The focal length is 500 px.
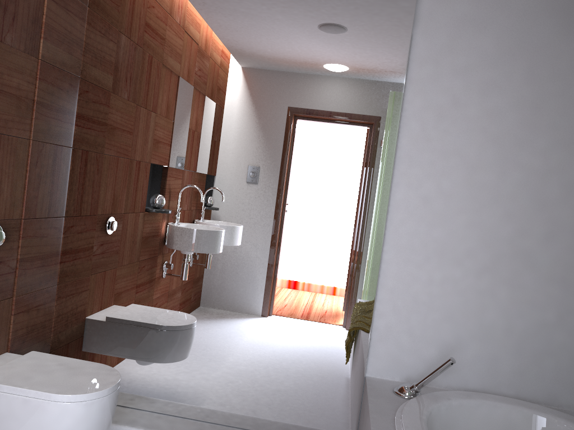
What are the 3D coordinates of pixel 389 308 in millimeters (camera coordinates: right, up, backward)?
(440, -402, -2127)

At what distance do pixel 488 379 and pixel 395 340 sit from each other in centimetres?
41

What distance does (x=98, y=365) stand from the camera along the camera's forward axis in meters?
1.92

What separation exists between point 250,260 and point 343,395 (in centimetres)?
70

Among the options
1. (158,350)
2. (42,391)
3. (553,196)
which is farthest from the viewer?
(158,350)

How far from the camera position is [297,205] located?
2144 millimetres

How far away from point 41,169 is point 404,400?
173cm

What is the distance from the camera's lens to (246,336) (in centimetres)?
219

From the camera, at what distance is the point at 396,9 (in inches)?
81.6

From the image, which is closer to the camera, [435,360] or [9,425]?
[9,425]

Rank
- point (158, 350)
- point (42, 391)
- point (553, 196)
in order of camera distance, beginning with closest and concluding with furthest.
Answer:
point (42, 391) → point (553, 196) → point (158, 350)

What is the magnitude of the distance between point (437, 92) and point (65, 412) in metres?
1.85

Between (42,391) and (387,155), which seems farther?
(387,155)

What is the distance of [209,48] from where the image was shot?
217cm

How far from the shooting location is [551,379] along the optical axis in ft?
6.74

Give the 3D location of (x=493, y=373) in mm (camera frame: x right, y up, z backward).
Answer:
(865, -663, -2082)

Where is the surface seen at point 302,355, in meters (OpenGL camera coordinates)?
(0.07, -0.61, -2.16)

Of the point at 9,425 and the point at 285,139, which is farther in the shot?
the point at 285,139

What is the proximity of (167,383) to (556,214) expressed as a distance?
5.97 ft

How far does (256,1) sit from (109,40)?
68cm

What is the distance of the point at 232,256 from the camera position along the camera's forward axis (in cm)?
218

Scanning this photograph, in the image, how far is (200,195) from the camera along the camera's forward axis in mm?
2195

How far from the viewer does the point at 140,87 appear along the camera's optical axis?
7.27 ft
